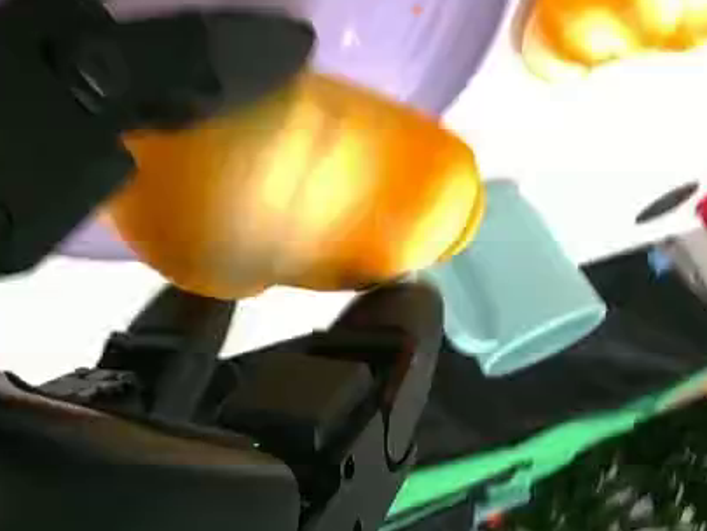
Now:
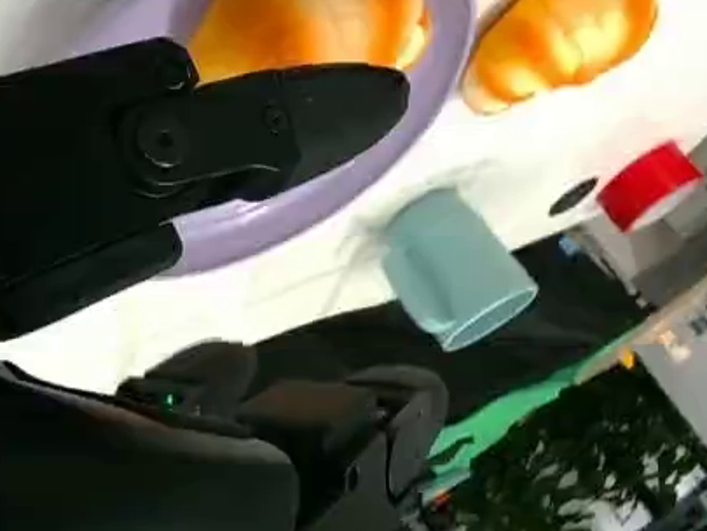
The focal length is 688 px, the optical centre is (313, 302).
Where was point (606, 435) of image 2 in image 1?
[687, 466]
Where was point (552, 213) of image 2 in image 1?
[640, 221]
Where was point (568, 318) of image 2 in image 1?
[652, 344]
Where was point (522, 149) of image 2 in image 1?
[604, 138]
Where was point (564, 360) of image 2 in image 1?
[644, 388]
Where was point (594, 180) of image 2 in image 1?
[694, 186]
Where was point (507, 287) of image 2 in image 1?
[567, 306]
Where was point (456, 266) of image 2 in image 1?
[506, 275]
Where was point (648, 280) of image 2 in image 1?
out of view
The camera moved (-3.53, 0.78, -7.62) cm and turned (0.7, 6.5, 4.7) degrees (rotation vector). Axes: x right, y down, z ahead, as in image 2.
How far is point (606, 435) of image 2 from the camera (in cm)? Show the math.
Same point in image 1: (687, 466)
Lens distortion: small
Corrected for the turn = (687, 466) rotated by (-0.7, -6.5, -4.7) degrees = (604, 439)
Parallax in y = 439 - 435 = 4 px, too small to triangulate
Depth ≈ 392.0 cm
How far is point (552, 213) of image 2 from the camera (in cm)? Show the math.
Same point in image 1: (640, 221)
Lens distortion: small
Corrected for the turn = (640, 221) rotated by (-0.7, -6.5, -4.7) degrees = (542, 211)
Parallax in x = 542 - 552 = -10 px
Pixels from centre = 542 - 313 = 229 px
Depth = (focal length × move right - pixels from centre × move ahead) / parallax = (688 × (-3.53) - 229 × (-7.62)) / (-10) = (-2428.64 - (-1744.98)) / (-10) = -683.66 / (-10) = 68.4 cm
